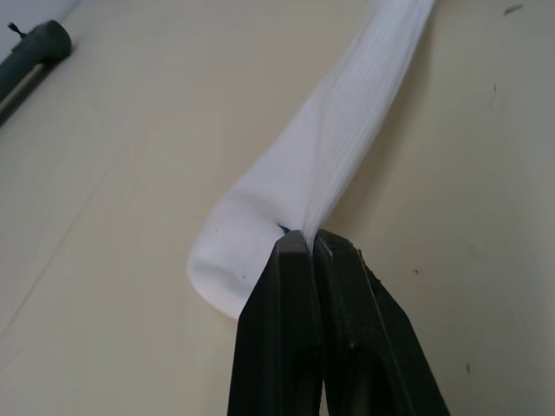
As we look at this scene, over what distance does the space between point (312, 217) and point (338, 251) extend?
0.04 meters

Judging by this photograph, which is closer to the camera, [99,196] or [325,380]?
[325,380]

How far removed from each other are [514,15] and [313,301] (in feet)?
0.55

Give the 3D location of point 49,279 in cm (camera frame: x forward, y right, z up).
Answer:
(21.0, -14.1, -4.5)

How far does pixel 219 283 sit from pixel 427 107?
0.364 ft

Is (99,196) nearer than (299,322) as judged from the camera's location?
No

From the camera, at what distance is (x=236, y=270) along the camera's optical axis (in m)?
0.13

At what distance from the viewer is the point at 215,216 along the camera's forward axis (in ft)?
0.50

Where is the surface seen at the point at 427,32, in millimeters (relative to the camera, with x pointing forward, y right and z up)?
(162, 72, 84)

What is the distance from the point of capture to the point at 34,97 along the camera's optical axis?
17.78 inches

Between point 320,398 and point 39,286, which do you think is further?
point 39,286

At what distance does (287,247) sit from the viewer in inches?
3.08

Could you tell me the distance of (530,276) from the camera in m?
0.10

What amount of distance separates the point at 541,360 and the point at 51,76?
1.893 ft

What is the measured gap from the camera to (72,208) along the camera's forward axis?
244mm

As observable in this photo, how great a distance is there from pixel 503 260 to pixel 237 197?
0.330 feet

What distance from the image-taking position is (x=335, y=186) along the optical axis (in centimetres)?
12.0

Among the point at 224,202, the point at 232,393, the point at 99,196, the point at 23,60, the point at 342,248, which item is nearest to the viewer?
the point at 232,393

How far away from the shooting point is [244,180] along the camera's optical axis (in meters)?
0.15

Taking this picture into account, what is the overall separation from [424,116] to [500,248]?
0.202 ft

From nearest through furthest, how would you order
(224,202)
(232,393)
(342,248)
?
(232,393) < (342,248) < (224,202)

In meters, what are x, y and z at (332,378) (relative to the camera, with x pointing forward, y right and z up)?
(0.061, 0.010, -0.031)

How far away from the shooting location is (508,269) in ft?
0.33
